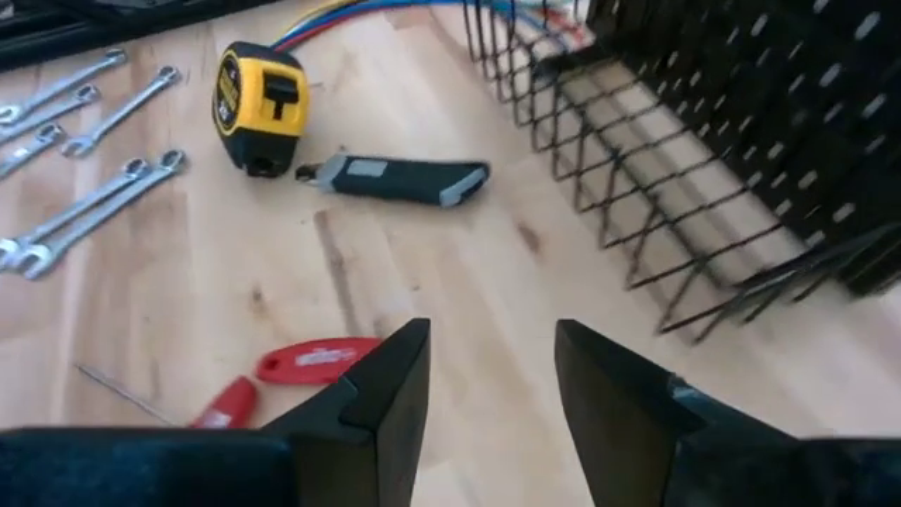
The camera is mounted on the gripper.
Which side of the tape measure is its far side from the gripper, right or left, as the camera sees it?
left

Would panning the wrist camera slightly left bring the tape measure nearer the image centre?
yes

